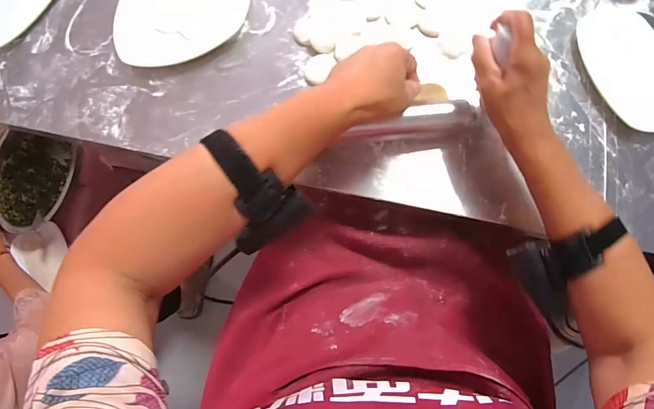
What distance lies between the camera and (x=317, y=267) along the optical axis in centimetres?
43.8

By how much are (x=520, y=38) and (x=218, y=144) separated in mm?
256

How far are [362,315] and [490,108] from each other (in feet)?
0.727

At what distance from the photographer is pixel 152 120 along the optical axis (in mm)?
436

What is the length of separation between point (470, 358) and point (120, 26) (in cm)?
54.3

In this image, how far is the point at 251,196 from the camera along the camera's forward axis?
0.283 metres

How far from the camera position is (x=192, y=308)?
924 millimetres

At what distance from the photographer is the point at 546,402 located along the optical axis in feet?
1.207

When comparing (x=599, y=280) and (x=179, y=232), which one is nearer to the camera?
(x=179, y=232)

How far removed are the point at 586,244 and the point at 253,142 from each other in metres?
0.273

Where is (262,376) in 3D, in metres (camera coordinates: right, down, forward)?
(-0.061, 0.162, 0.363)

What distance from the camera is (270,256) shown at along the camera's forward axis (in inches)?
17.85

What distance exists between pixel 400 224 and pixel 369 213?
0.156 feet

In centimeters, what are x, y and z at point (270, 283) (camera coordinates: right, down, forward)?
(-6.0, 8.4, 43.4)

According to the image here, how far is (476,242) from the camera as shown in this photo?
42.1cm

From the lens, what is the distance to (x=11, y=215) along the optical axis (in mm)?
662

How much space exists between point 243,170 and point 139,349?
0.443 feet

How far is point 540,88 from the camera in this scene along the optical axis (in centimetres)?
31.0

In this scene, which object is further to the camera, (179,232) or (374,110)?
(374,110)

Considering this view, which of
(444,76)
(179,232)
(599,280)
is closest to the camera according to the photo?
(179,232)

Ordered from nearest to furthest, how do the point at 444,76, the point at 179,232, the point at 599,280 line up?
the point at 179,232 < the point at 599,280 < the point at 444,76

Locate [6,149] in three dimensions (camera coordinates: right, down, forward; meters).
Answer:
(-0.701, -0.112, 0.698)
